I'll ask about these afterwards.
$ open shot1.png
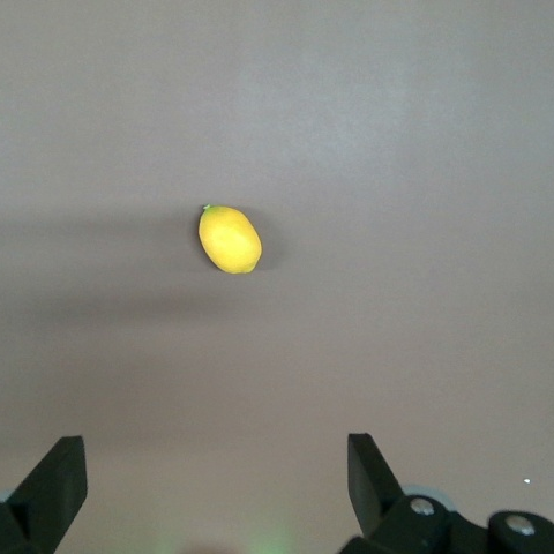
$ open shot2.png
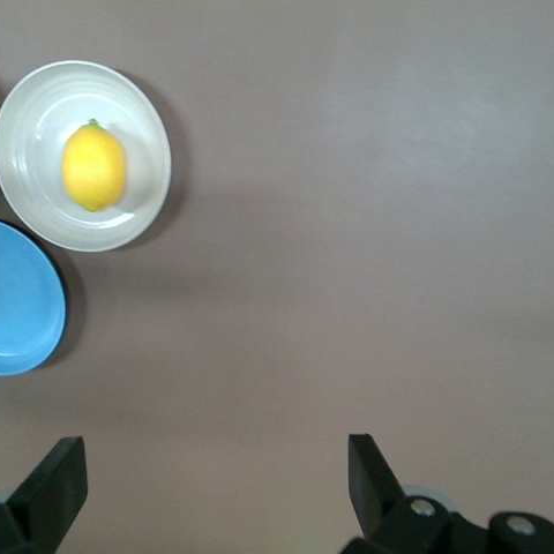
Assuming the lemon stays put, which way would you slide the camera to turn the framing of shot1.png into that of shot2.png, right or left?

Right.

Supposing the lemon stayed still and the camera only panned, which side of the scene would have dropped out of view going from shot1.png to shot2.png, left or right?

Left.

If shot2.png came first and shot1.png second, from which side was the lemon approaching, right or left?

Left.

